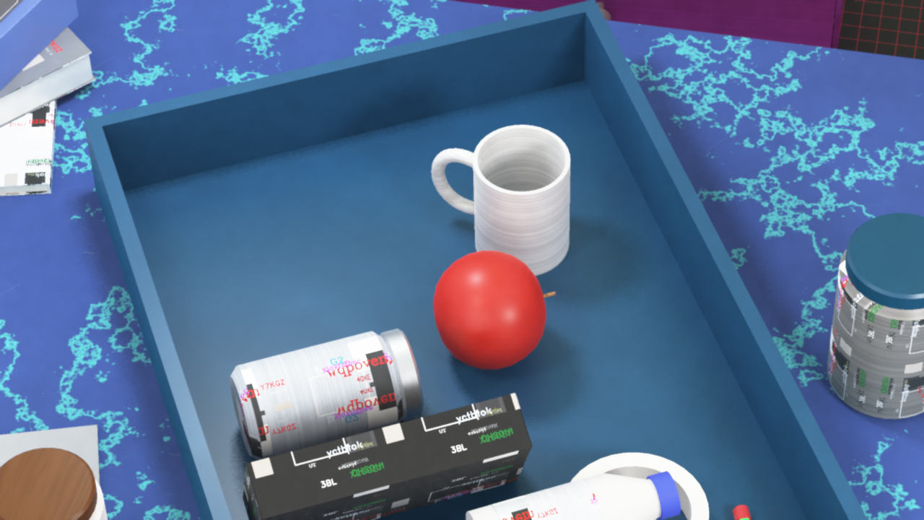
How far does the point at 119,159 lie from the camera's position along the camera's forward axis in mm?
2048

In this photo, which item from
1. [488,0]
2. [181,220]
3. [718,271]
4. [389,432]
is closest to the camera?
[389,432]

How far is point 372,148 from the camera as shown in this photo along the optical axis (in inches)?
82.62

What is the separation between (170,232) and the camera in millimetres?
2044

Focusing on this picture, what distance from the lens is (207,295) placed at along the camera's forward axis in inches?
78.79

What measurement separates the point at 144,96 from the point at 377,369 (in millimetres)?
394

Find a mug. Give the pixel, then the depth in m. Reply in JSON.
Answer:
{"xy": [515, 193], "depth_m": 1.943}

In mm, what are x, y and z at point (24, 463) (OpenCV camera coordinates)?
(-281, 130, 1758)

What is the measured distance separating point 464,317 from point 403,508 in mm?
140

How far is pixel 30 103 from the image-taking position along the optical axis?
2117mm

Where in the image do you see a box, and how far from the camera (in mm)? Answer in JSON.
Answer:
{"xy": [393, 466], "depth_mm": 1789}

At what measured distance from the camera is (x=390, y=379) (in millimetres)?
1867

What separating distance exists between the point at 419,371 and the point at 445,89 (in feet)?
0.857

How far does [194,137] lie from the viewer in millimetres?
2057

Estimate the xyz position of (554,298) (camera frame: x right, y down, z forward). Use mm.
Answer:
(67, 28, 1993)

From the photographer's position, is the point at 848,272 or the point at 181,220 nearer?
the point at 848,272

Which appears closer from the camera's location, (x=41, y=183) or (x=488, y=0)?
(x=41, y=183)

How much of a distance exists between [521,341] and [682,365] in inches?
4.92

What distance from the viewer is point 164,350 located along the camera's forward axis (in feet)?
6.144
